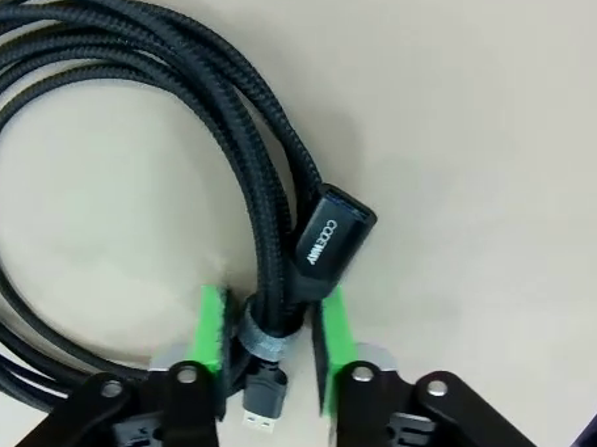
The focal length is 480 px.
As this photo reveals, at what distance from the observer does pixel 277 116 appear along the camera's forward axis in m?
0.13

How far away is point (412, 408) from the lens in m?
0.10

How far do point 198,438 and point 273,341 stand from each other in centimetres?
6.2

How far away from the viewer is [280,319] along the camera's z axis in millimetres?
146

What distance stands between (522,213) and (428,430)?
0.08m

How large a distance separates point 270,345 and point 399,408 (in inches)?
2.22

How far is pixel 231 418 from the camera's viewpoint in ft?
0.62

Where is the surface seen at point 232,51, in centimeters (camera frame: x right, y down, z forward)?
(-1.7, -4.6, 12.0)

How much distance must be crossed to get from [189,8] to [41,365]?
0.14 meters

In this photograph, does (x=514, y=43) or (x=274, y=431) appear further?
(x=274, y=431)

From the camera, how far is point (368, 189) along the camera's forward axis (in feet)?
0.47

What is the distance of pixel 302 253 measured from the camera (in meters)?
0.13

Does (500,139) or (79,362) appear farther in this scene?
(79,362)

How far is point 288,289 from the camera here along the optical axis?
141 mm

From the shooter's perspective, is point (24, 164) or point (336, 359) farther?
point (24, 164)

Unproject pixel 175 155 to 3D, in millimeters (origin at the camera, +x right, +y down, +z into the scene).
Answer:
(-36, -20, 137)

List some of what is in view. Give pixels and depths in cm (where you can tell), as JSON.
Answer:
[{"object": "plug housing", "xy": [331, 232], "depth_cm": 13.1}, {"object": "braided black cable", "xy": [84, 75]}, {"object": "grey band", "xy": [261, 337]}]

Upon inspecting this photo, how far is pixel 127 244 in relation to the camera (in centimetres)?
15.0
